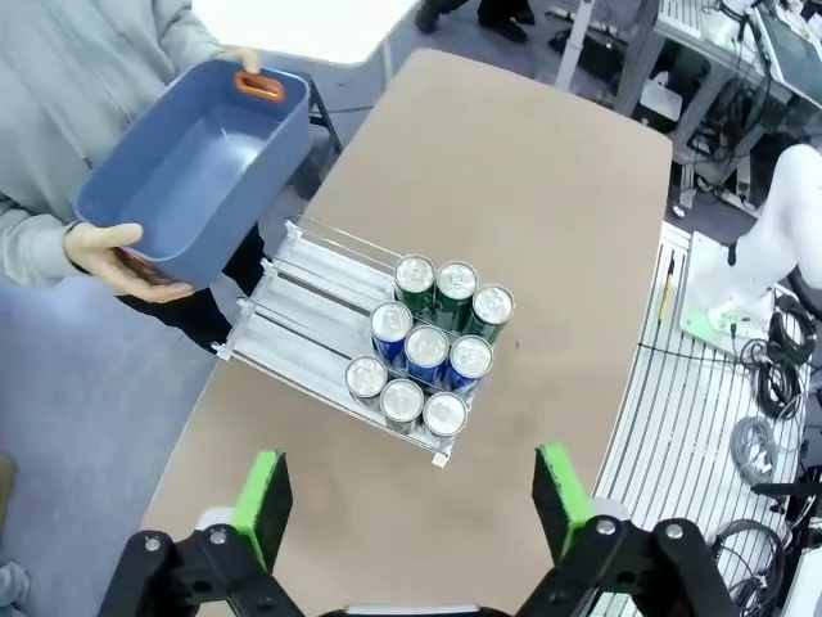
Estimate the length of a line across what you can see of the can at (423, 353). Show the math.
Actual size: about 5.1 cm
Edge pixels: (404, 349), (447, 359)
Size in the image = sqrt((447 - 404)^2 + (359 - 349)^2) = 44 px
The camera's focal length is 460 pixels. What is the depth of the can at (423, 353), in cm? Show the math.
Depth = focal length * actual size / size in the image = 460 * 5.1 / 44 = 53.3 cm
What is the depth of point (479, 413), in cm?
65.2
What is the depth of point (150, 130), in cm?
48.1
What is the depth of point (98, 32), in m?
0.382
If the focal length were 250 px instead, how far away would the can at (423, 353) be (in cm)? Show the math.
Depth = focal length * actual size / size in the image = 250 * 5.1 / 44 = 29.0 cm
